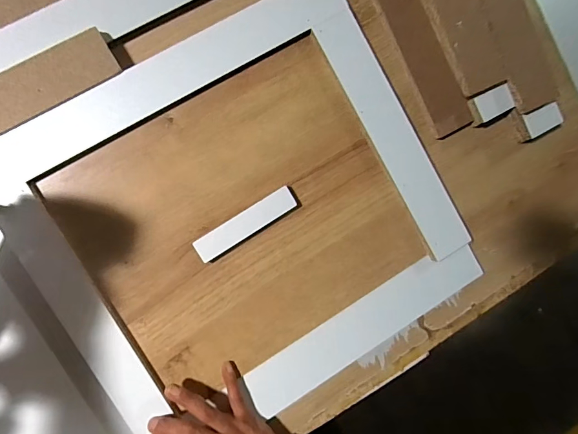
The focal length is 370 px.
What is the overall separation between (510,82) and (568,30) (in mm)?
1230

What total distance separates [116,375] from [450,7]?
21.42 inches

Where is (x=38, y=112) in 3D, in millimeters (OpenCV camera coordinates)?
(-247, -103, 346)

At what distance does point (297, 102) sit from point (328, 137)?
0.052m

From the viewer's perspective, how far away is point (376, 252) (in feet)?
1.446

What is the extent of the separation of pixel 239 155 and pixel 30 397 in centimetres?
33.2

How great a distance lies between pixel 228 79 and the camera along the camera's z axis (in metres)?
0.396

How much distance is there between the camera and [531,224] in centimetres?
50.3

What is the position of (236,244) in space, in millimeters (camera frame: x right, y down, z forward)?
(-57, 29, 395)

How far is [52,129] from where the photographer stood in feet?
1.154

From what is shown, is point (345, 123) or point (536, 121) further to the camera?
point (536, 121)

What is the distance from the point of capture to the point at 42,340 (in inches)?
14.30

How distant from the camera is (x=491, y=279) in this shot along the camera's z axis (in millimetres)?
488

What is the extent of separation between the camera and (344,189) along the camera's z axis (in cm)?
43.1

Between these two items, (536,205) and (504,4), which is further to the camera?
(536,205)

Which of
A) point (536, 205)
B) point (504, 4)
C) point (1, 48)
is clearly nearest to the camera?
point (1, 48)

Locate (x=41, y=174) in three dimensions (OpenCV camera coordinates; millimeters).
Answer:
(-250, -43, 355)

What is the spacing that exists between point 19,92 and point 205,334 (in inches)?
12.09

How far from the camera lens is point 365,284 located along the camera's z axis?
440 mm

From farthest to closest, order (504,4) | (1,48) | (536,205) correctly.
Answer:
(536,205)
(504,4)
(1,48)

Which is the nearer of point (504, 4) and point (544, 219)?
point (504, 4)

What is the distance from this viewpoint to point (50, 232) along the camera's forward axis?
1.172 ft

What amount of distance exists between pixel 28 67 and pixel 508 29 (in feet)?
1.723
